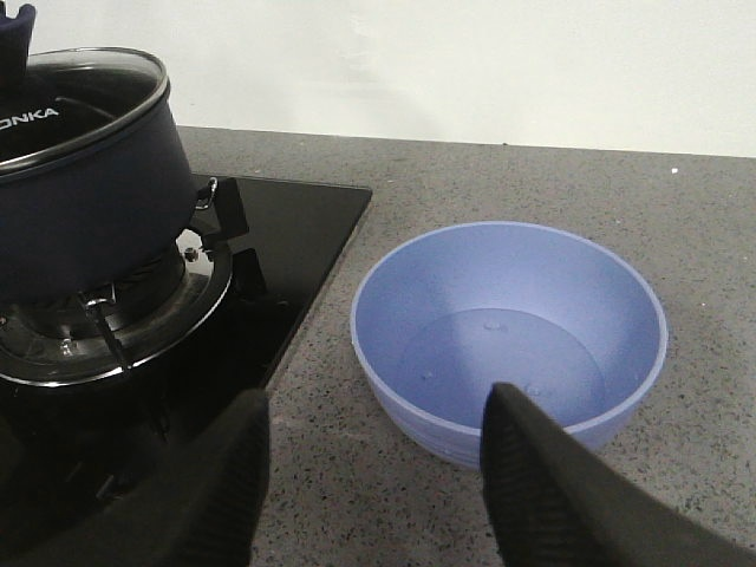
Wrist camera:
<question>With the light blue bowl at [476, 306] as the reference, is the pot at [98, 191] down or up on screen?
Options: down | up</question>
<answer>up</answer>
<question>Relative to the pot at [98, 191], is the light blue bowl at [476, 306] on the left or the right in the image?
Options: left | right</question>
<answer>right</answer>
